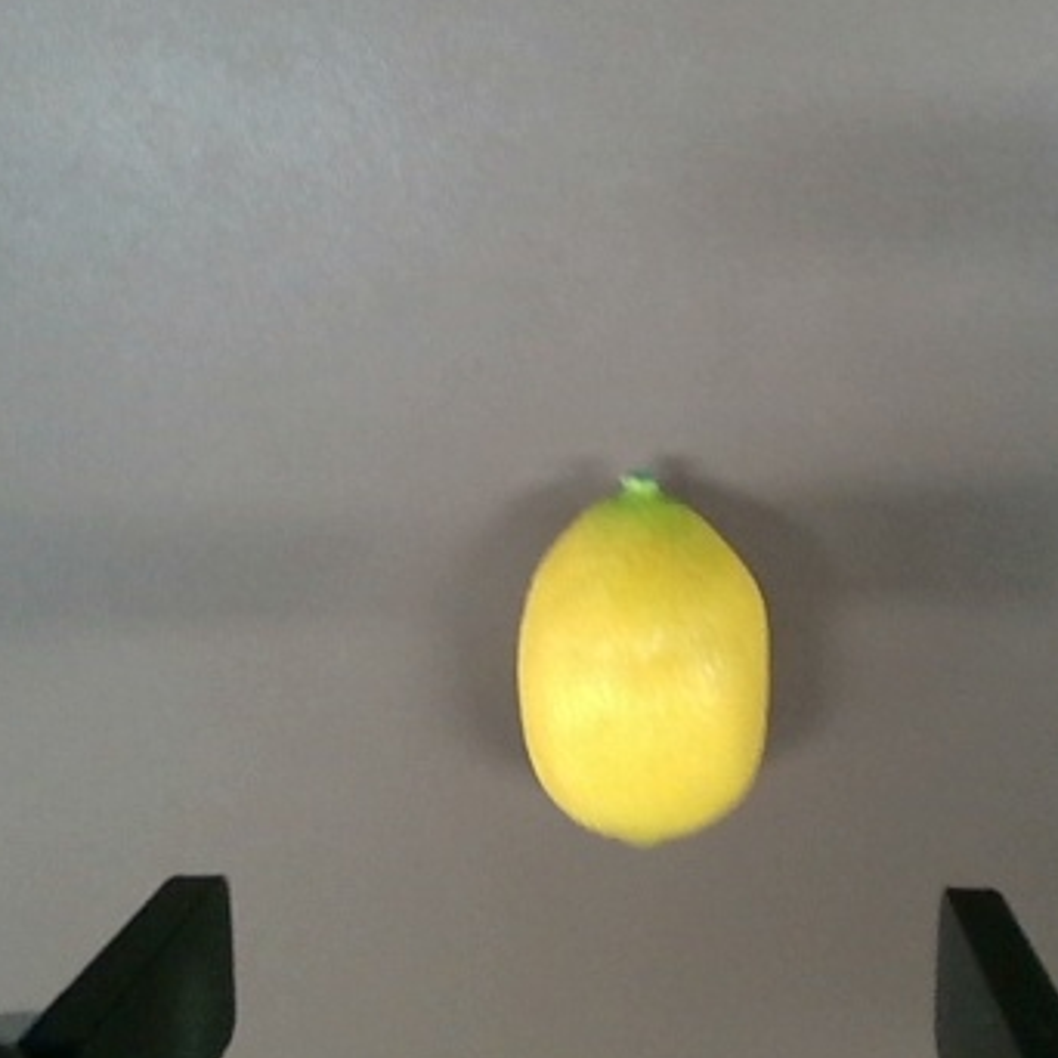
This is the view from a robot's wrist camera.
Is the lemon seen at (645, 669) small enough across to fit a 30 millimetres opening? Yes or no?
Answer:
no
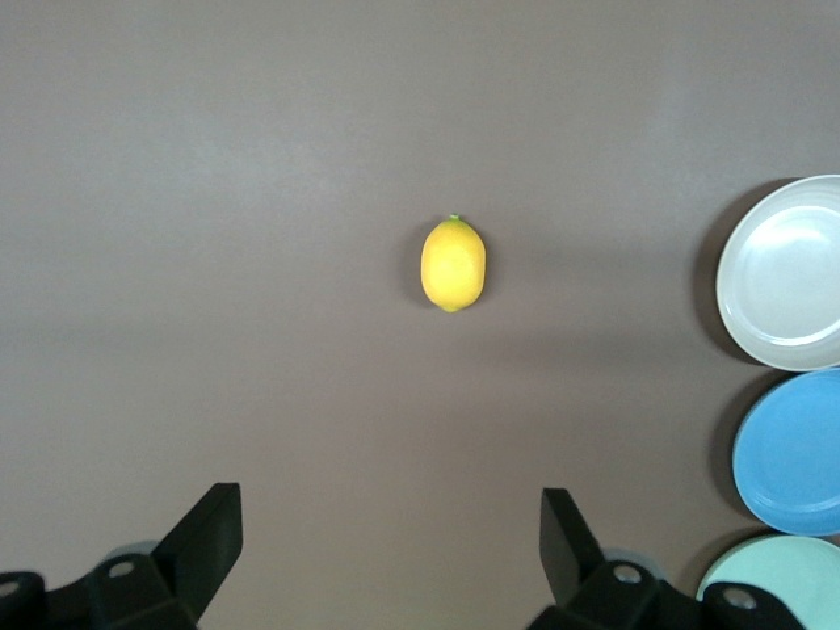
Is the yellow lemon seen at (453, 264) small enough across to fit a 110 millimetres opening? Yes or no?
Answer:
yes
